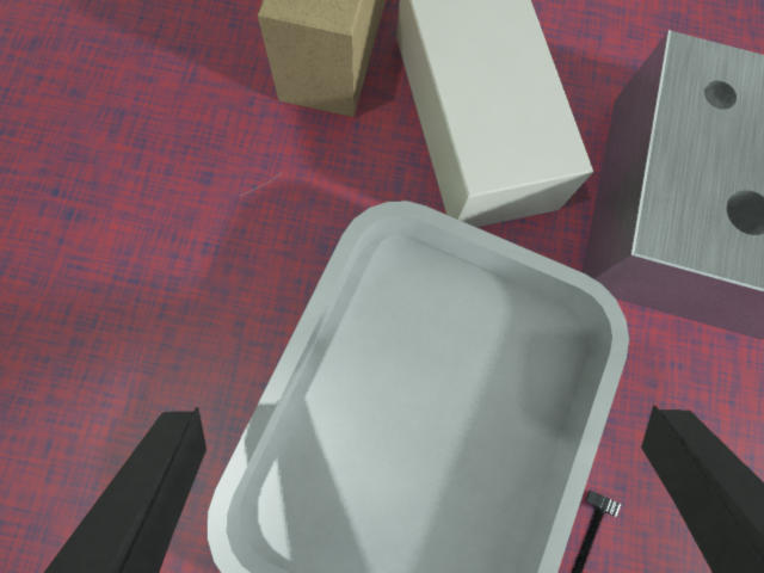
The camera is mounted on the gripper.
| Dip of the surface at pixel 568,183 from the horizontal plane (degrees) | 90 deg |
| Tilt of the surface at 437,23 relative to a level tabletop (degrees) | 0 deg |
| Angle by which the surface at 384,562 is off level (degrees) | 0 deg |
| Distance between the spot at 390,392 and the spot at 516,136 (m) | 0.09 meters |
